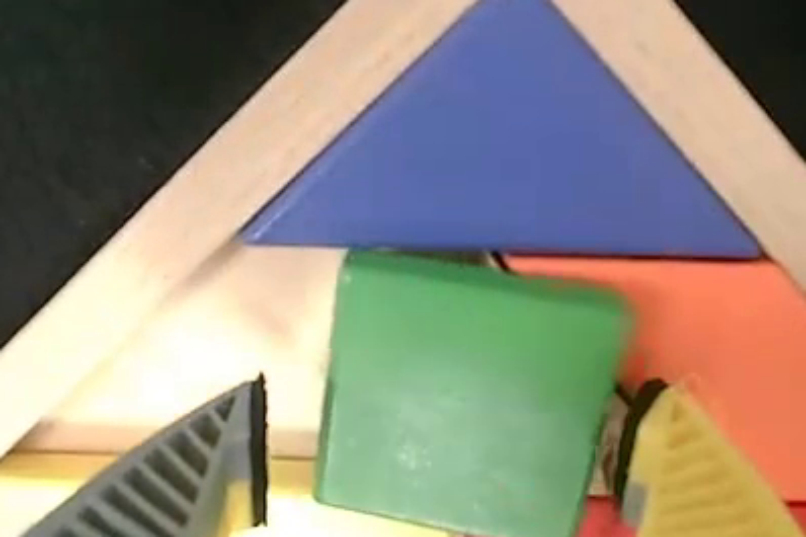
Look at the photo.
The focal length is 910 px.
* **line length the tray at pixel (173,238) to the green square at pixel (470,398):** 2.0 in
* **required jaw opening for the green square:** 1.6 in
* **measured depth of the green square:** 5.3 in
